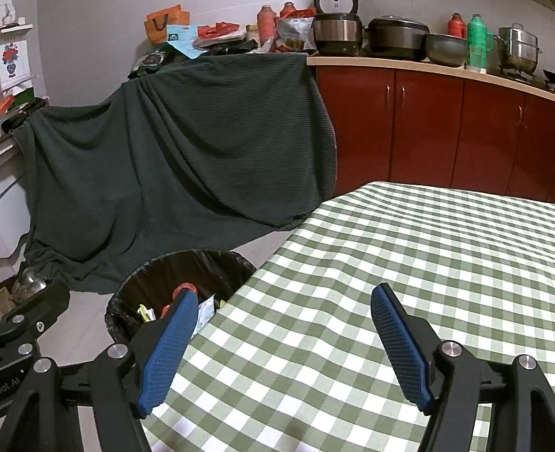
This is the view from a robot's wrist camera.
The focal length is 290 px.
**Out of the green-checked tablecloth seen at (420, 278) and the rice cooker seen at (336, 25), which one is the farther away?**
the rice cooker

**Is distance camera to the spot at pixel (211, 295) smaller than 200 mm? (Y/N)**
N

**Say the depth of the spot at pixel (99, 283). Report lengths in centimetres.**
114.0 cm

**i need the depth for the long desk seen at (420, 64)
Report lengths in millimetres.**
1000 mm

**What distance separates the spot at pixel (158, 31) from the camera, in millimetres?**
1424 mm

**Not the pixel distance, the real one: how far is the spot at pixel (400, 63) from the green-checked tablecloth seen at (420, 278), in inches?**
44.2 in

